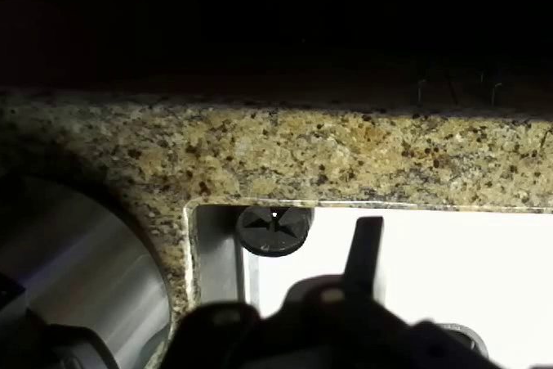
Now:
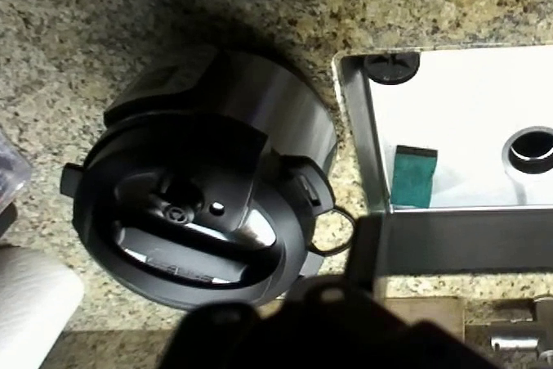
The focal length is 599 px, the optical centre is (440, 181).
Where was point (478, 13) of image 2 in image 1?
[377, 163]
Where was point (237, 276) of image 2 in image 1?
out of view
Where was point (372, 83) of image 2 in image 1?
[247, 254]
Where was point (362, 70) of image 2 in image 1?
[233, 235]
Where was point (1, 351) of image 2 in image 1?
out of view
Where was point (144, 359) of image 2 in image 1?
out of view
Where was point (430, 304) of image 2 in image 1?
out of view
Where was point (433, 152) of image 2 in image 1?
hidden
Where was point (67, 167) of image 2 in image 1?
out of view
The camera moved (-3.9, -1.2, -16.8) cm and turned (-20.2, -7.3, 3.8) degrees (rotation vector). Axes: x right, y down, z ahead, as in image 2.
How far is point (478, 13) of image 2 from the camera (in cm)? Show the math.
Match in image 1: (377, 163)
Lens distortion: small
With the camera's turn undone = (377, 163) rotated by (20.2, 7.3, -3.8) degrees = (444, -57)
Parallax in y = -57 - 13 = -70 px
Pixels from centre = -57 - 181 = -238 px
Depth = (focal length * move down - pixels from centre * move ahead) / parallax = (599 * (-1.2) - (-238) * (-16.8)) / (-70) = (-718.8 - 3998.4) / (-70) = -4717.2 / (-70) = 67.4 cm
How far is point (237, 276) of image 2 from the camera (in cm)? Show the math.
Match in image 1: out of view, so can't triangulate
Depth ≈ 55.9 cm
